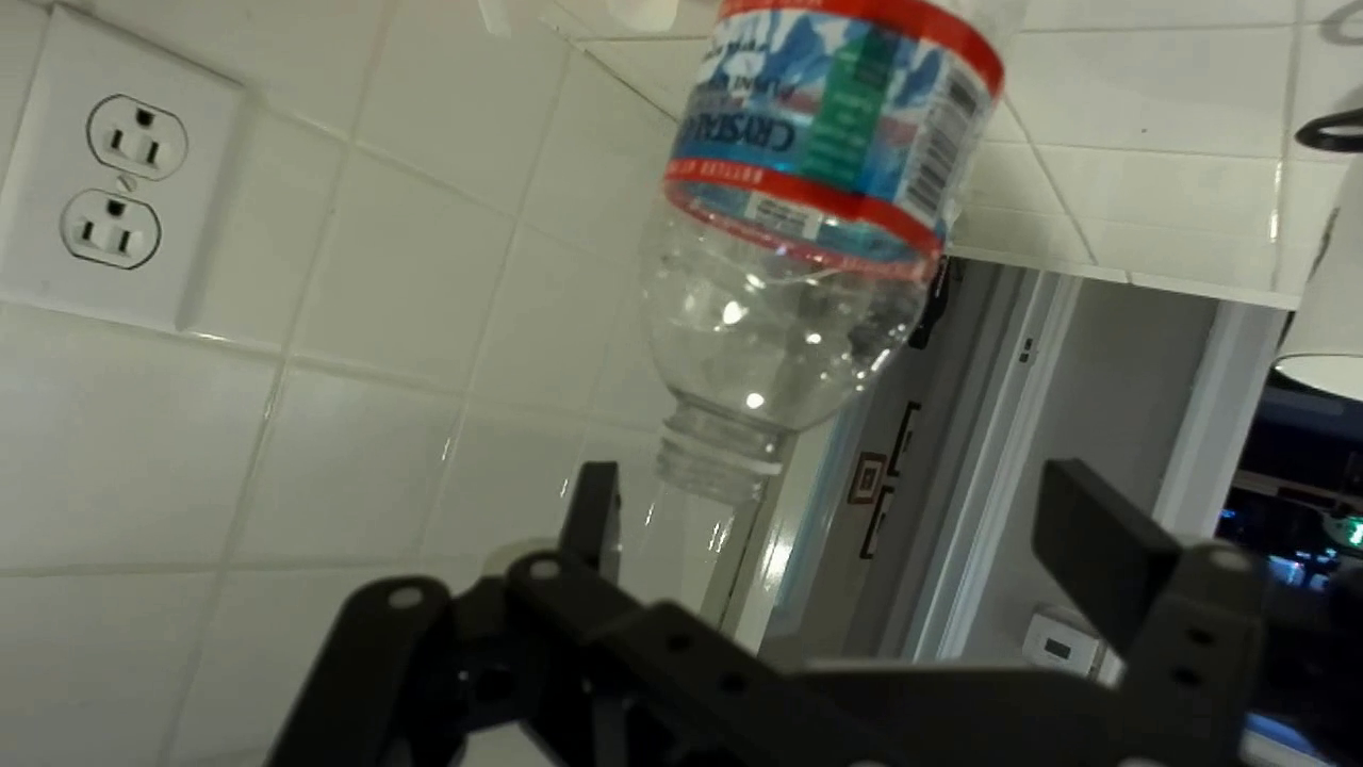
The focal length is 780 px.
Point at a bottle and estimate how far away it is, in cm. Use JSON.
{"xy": [844, 97], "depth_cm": 14.3}
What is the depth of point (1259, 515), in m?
2.694
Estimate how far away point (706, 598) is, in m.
0.761
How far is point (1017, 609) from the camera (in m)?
1.393
